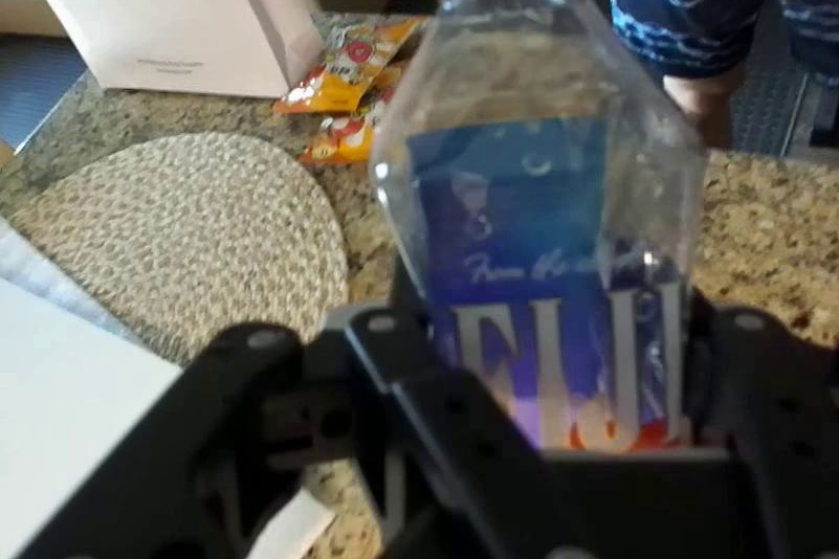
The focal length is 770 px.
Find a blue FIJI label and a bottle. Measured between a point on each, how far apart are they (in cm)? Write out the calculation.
Blue FIJI label: pixel (555, 321), depth: about 13.0 cm
Bottle: pixel (541, 157), depth: about 12.5 cm
Offset across the image: about 2.8 cm
Depth offset = 13.0 - 12.5 = 0.5 cm
Straight-line distance = sqrt(offset across the image^2 + depth offset^2) = sqrt(2.8^2 + 0.5^2) = 2.8 cm
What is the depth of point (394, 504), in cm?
10.9
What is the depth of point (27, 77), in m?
2.91
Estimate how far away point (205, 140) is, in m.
0.60
